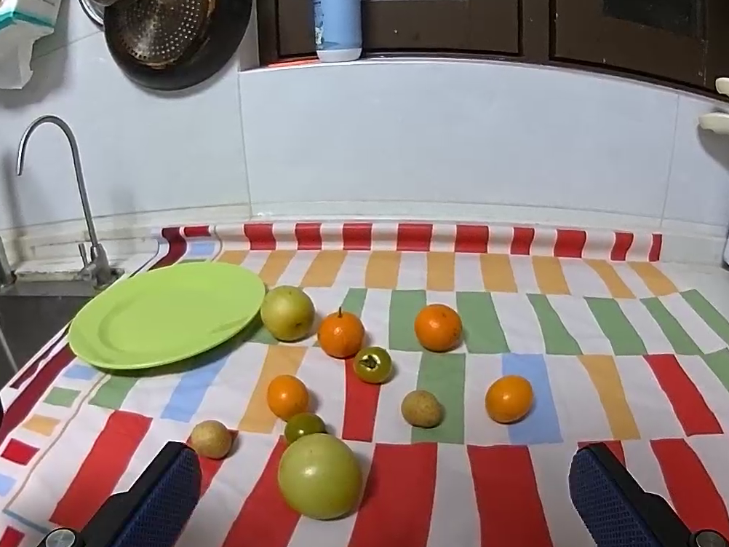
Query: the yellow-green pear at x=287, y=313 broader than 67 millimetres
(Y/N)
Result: N
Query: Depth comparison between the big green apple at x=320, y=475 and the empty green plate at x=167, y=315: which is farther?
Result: the empty green plate
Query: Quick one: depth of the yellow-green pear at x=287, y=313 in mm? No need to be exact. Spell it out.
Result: three hundred eighty-six millimetres
